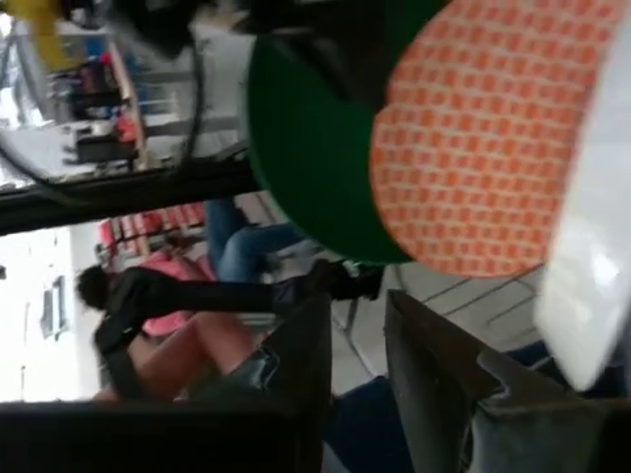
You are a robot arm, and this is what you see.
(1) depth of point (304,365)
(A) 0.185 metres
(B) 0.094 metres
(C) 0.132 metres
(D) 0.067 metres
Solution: D
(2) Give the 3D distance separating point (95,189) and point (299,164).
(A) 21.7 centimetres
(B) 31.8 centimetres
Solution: A
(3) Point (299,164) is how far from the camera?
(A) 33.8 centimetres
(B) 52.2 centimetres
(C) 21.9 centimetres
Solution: A
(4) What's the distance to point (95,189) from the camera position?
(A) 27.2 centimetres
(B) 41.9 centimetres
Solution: B
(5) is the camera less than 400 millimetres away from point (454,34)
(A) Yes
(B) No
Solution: A
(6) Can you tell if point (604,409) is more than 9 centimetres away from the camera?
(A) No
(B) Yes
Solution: A
